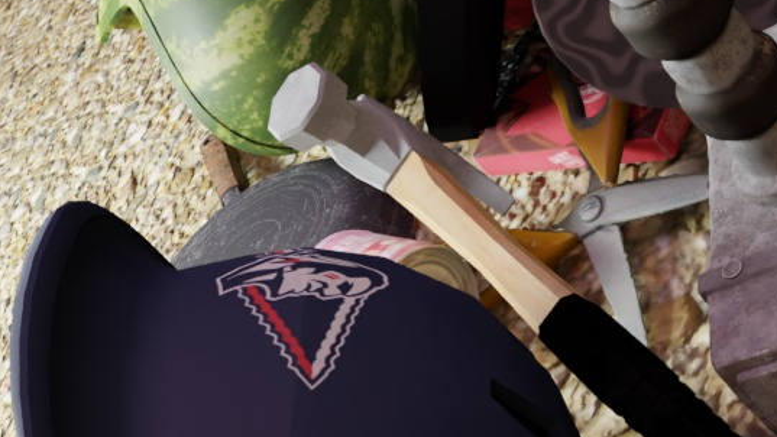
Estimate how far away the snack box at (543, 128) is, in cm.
73.4
